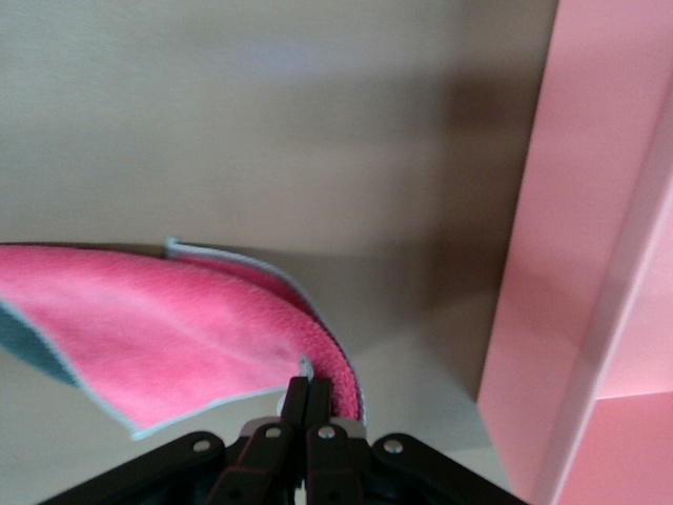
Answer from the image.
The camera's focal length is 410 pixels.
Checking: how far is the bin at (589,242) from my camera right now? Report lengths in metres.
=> approximately 0.179 m
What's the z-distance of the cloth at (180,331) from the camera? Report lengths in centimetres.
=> approximately 23.4 cm
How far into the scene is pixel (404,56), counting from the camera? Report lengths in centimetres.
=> approximately 20.3 cm
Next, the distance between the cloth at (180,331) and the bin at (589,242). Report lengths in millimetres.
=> approximately 216 mm
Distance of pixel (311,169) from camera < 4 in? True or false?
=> false
